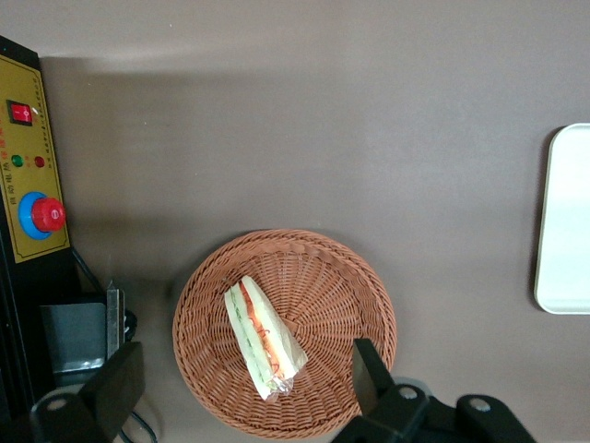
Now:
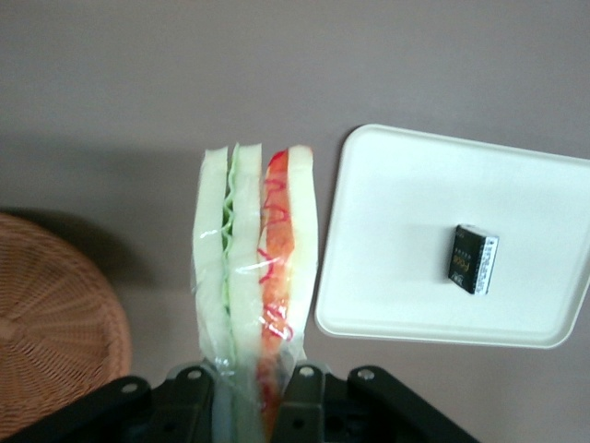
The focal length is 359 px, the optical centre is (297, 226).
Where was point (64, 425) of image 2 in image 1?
on the gripper
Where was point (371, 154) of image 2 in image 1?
[573, 150]
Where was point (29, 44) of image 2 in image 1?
[306, 106]
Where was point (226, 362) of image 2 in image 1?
out of view
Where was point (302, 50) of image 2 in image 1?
[507, 76]
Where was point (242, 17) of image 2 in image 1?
[458, 59]
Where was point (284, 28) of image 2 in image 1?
[491, 62]
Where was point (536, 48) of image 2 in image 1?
out of view
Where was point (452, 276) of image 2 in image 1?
out of view
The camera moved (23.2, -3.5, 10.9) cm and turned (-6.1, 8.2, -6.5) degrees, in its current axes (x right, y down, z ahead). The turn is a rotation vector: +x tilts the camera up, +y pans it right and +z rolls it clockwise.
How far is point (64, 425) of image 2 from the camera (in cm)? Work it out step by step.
In image 1: it moves with the camera, so can't triangulate
Depth ≈ 9.1 cm
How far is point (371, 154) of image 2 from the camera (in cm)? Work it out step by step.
In image 1: (573, 150)
Lens distortion: small
With the camera's turn undone = (573, 150) rotated by (6.1, -8.2, 6.5) degrees = (512, 145)
Disparity in x = 512 − 371 = 141 px
Pixels from centre = 512 − 297 = 215 px
Depth = (focal length × move right − pixels from centre × move ahead) ÷ disparity = (359 × 23.2 − 215 × 10.9) ÷ 141 = (8328.8 − 2343.5) ÷ 141 = 5985.3 ÷ 141 = 42.4 cm
